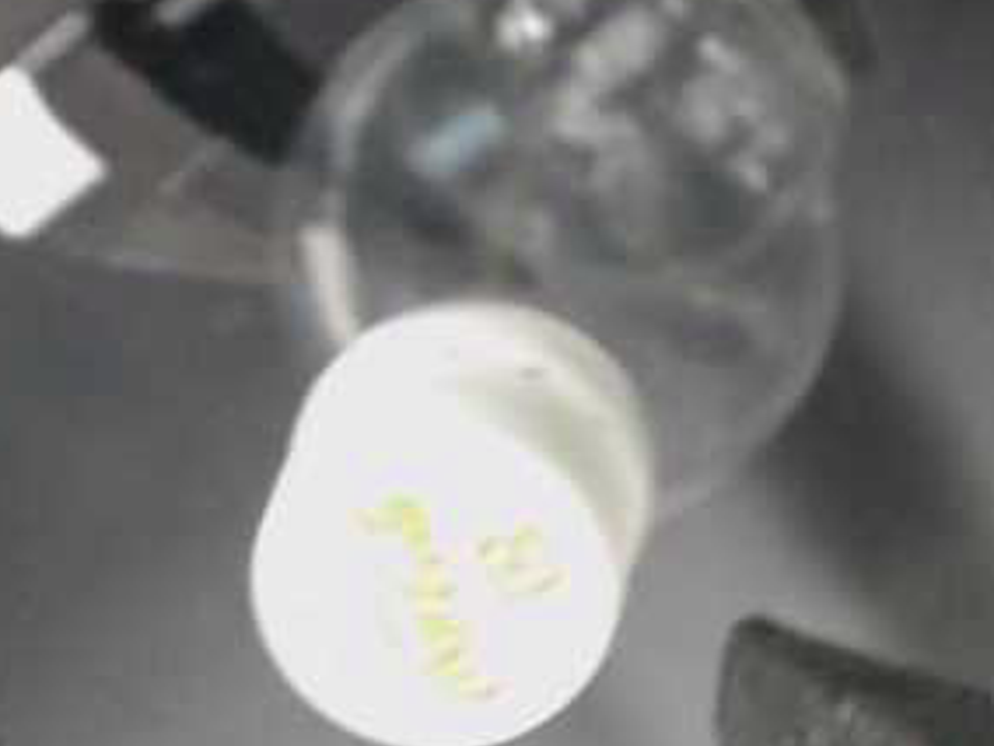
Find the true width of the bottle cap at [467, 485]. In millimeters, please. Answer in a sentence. Side to side, the width of the bottle cap at [467, 485] is about 31 millimeters.
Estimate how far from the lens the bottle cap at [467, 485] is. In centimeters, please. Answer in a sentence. Seen from the camera, the bottle cap at [467, 485] lies at a depth of 18.8 centimeters.
